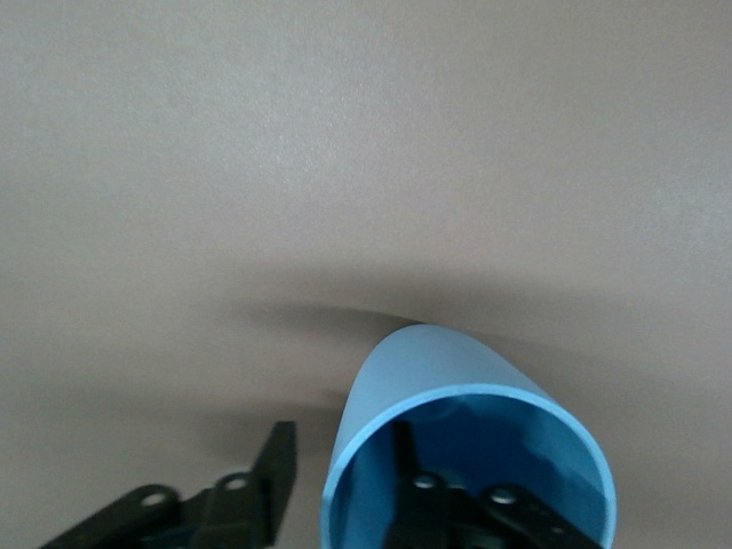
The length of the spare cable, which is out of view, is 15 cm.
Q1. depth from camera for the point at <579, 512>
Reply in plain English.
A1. Approximately 13.4 cm.

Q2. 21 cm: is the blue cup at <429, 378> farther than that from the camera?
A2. nope

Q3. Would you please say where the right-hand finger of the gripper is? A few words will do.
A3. Inside the blue cup

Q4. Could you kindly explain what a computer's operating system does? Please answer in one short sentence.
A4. An operating system manages a computer's hardware and lets other programs run on it.

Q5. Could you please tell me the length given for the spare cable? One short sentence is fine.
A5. The spare cable is given as 15 cm long.

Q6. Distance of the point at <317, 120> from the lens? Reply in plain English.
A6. Roughly 19.6 cm from the viewpoint.

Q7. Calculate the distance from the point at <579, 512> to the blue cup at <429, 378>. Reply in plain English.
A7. Straight line: 6.4 cm.

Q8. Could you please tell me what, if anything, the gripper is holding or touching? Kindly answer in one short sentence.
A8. The gripper has one finger inside a light blue cup, with no firm grip clearly visible.

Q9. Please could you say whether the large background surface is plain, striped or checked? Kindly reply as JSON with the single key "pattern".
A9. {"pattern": "plain"}

